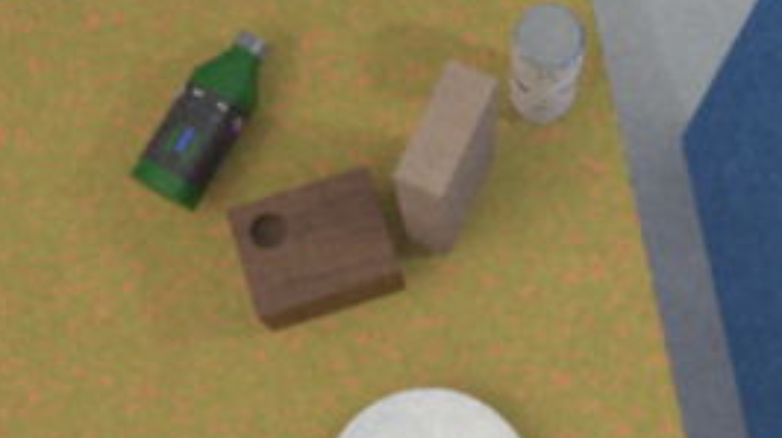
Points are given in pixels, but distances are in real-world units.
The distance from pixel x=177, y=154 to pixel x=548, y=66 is 0.300 m.
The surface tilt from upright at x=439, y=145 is 90 degrees.
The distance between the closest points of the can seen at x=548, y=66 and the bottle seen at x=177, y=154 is 0.199 m.
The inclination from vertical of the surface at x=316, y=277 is 89 degrees.
